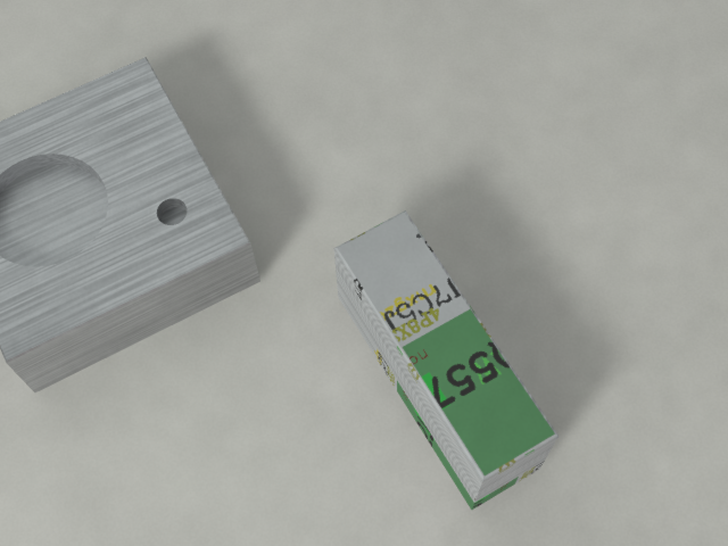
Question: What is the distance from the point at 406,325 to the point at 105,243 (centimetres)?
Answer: 9.6cm.

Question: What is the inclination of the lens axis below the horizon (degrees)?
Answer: 66°.

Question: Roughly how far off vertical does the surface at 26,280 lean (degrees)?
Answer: 90°.

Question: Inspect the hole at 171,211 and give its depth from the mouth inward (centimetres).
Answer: 0.7cm.

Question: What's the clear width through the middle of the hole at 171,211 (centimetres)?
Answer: 0.9cm.

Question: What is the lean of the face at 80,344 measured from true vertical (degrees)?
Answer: 0°.

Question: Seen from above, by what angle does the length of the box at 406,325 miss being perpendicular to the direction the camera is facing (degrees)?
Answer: 60°.

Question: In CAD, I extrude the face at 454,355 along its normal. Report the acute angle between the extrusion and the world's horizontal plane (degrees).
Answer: 90°.

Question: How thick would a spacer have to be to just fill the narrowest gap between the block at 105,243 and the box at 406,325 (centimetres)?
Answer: 2.6cm.

